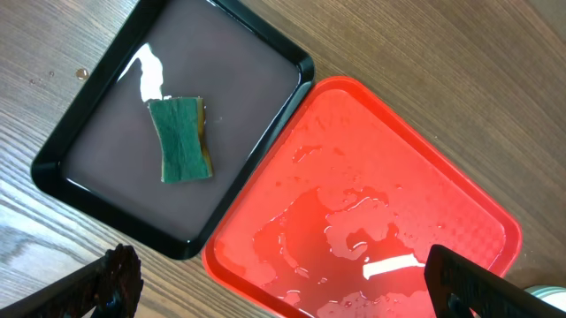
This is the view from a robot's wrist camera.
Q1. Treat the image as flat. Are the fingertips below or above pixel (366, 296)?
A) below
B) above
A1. B

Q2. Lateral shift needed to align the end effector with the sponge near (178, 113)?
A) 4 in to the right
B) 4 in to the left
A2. B

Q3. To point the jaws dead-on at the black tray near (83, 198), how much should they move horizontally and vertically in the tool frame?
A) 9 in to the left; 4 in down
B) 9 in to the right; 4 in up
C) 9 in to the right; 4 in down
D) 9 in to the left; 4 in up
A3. A

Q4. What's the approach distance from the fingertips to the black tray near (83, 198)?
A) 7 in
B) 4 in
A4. A

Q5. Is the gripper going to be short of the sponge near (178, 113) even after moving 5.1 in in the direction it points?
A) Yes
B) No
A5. A

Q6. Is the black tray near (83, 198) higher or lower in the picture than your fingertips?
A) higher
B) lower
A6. A

